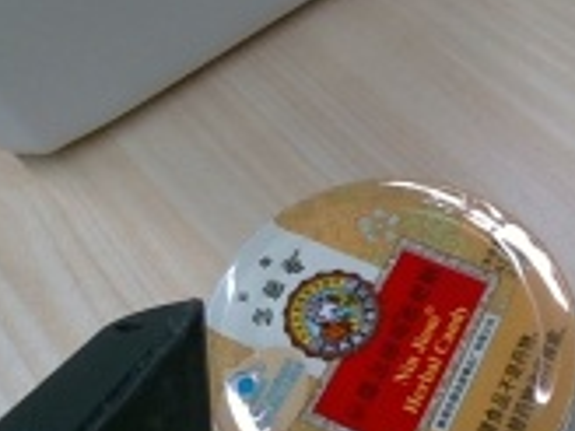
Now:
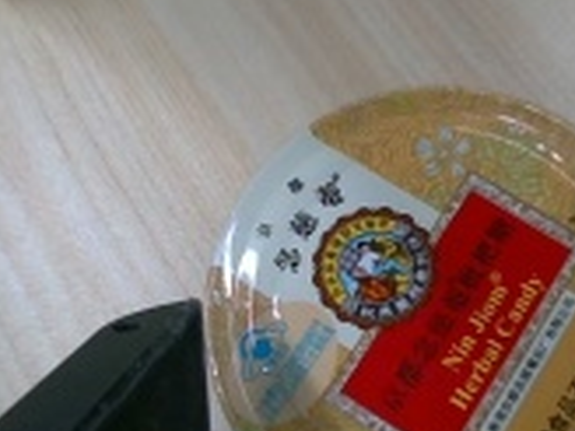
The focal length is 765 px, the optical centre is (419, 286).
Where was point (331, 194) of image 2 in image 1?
[294, 265]
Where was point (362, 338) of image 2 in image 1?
[327, 368]
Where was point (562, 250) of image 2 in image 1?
[480, 284]
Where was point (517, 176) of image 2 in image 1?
[438, 236]
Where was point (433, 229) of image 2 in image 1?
[376, 281]
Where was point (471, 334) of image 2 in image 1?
[415, 355]
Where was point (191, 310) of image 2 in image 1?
on the gripper
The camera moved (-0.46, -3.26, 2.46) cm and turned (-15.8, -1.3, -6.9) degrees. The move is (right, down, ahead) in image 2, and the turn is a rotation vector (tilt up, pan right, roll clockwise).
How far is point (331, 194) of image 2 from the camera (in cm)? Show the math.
Match in image 1: (294, 265)
Lens distortion: small
With the camera's turn undone = (294, 265) rotated by (15.8, 1.3, 6.9) degrees = (323, 33)
Shift in y = 33 - 194 = -161 px
Pixels from centre = 33 - 286 = -253 px
Depth = (focal length * move down - pixels from centre * move ahead) / shift = (765 * (-3.26) - (-253) * 2.46) / (-161) = (-2493.9 - (-622.38)) / (-161) = -1871.52 / (-161) = 11.6 cm
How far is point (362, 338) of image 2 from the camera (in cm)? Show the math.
Match in image 1: (327, 368)
Lens distortion: small
With the camera's turn undone = (327, 368) rotated by (15.8, 1.3, 6.9) degrees = (347, 145)
Shift in y = 145 - 338 = -193 px
Pixels from centre = 145 - 286 = -141 px
Depth = (focal length * move down - pixels from centre * move ahead) / shift = (765 * (-3.26) - (-141) * 2.46) / (-193) = (-2493.9 - (-346.86)) / (-193) = -2147.04 / (-193) = 11.1 cm
